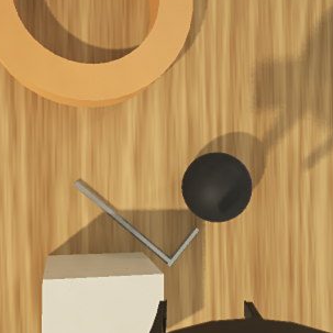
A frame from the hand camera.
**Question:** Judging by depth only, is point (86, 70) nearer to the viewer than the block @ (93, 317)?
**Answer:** no

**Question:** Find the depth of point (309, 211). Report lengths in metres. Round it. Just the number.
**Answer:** 0.27

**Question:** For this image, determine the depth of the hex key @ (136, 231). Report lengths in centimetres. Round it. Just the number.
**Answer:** 24

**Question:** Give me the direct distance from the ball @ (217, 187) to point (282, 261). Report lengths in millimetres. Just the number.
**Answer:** 86

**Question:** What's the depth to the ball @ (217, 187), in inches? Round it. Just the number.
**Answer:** 8

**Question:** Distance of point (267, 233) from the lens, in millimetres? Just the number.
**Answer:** 264

